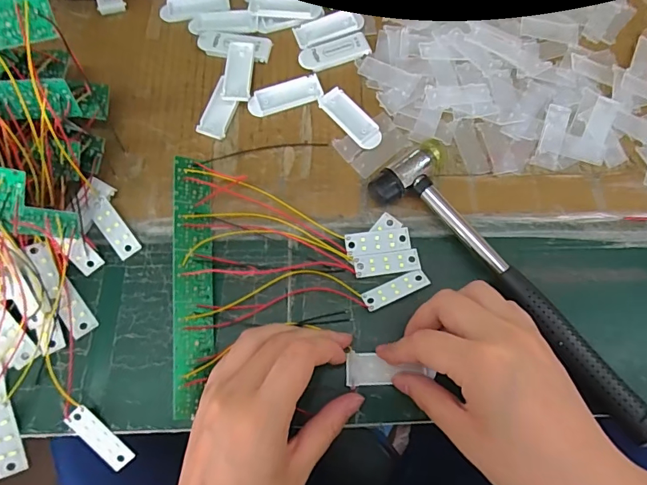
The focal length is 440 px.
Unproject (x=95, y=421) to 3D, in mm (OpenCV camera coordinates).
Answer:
(-141, 111, 283)

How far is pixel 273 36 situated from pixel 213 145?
0.109 metres

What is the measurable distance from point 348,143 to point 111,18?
230mm

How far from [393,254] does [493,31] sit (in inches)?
7.82

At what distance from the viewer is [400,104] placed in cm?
33.7

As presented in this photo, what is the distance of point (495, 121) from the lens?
32.9 cm

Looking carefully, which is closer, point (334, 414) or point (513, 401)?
point (513, 401)

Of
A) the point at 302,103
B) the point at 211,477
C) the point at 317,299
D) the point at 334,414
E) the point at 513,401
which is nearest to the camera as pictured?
the point at 513,401

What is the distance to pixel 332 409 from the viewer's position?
0.868ft

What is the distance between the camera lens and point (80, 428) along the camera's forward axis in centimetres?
28.3

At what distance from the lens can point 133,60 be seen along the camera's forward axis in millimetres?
365

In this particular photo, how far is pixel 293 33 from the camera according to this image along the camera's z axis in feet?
1.200

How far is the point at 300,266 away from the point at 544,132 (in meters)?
0.209

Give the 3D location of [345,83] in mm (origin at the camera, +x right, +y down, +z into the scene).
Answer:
(18, -127, 352)

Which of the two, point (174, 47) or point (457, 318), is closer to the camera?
point (457, 318)

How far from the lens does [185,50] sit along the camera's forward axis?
36.6 centimetres

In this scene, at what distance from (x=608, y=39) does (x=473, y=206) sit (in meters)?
0.197

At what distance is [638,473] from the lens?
0.201m

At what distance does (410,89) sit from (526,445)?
25.4 centimetres

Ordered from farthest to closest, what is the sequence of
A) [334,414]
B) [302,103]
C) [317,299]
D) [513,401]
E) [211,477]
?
[302,103] → [317,299] → [334,414] → [211,477] → [513,401]

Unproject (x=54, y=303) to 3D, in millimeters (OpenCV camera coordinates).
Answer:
(-176, 40, 302)

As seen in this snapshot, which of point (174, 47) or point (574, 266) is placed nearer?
point (574, 266)

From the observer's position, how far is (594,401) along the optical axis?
26.8 centimetres
